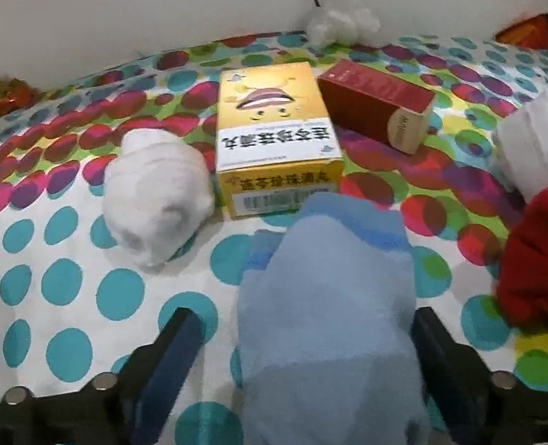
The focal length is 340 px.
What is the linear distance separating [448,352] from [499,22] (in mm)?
366

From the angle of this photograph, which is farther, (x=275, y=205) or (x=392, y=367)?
(x=275, y=205)

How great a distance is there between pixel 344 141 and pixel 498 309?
117mm

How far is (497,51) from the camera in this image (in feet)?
0.852

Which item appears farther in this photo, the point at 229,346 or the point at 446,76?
the point at 446,76

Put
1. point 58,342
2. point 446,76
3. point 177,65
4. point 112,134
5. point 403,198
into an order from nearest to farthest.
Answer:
point 58,342, point 403,198, point 112,134, point 446,76, point 177,65

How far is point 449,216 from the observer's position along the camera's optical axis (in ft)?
0.476

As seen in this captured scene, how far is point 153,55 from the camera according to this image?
26.5 centimetres

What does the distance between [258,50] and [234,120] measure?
139 mm

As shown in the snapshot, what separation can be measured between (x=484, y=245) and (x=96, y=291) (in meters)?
0.177

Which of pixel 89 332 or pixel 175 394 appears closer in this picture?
pixel 175 394

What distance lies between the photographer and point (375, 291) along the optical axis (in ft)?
0.292

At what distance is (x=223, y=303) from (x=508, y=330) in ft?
0.382

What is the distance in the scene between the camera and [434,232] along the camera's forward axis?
5.53 inches

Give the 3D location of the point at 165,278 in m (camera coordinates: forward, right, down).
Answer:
(0.138, -0.046, 0.024)

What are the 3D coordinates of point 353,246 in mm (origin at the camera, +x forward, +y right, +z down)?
(103, 25, 7)

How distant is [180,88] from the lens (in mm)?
226

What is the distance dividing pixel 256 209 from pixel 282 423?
9.2cm

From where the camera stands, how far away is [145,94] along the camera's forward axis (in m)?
0.226

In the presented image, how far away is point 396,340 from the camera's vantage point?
0.077 metres

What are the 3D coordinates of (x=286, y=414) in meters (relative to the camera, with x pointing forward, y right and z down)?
(0.076, 0.002, 0.049)

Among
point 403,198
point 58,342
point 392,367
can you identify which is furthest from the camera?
point 403,198

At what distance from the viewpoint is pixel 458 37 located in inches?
10.70
